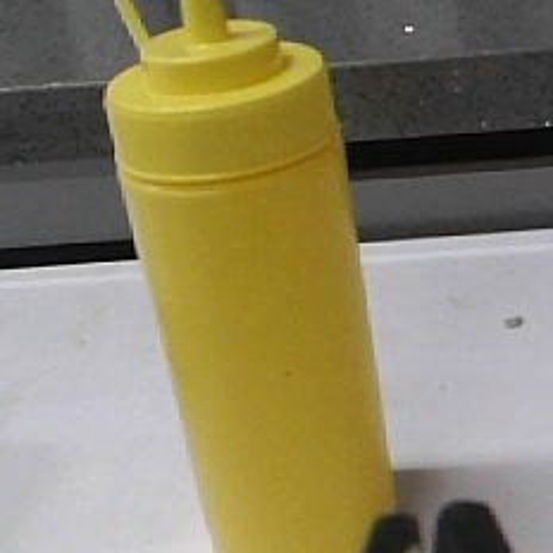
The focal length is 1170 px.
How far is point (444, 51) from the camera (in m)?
0.56
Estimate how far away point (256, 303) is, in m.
0.32
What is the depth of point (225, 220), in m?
0.31
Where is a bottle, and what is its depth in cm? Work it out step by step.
Position in the image: (225, 125)
Edge pixels: (137, 244), (349, 196)
Size in the image = sqrt((349 - 137)^2 + (244 - 196)^2) = 217 px
Real size: about 6.0 cm
Depth = focal length * real size / size in the image = 1170 * 6.0 / 217 = 32.4 cm
